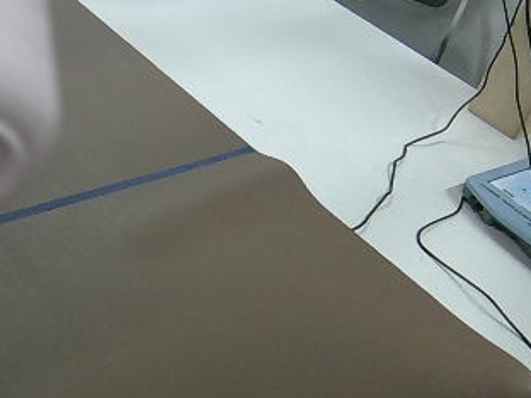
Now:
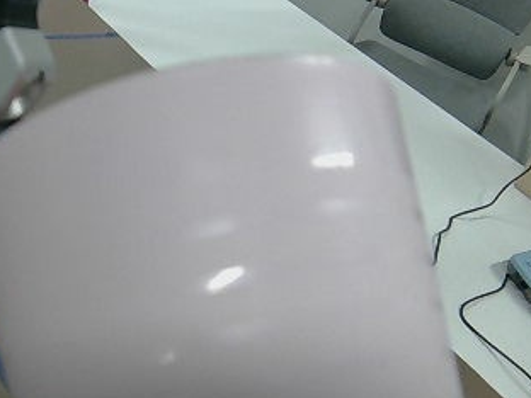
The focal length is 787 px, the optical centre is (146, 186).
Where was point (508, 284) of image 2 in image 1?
[463, 207]
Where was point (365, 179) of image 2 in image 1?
moved
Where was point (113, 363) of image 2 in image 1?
moved
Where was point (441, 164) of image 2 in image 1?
[394, 93]
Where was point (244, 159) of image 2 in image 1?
moved
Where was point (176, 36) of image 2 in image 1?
out of view
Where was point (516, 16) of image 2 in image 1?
out of view
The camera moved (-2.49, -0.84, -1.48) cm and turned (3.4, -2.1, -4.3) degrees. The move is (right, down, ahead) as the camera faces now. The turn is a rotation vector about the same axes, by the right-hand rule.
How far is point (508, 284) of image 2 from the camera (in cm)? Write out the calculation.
Match in image 1: (463, 207)
Lens distortion: small
Without the rotation = (463, 207) rotated by (-3.4, 2.1, 4.3) degrees = (494, 280)
Parallax in x = 494 - 508 = -14 px
Pixels from centre = 494 - 146 = 348 px
Depth = (focal length * move right - pixels from centre * move ahead) / parallax = (787 * (-2.49) - 348 * (-1.48)) / (-14) = (-1959.63 - (-515.04)) / (-14) = -1444.59 / (-14) = 103.2 cm
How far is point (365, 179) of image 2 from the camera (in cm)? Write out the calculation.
Match in image 1: it moved, so can't triangulate
Estimated depth ≈ 11.6 cm
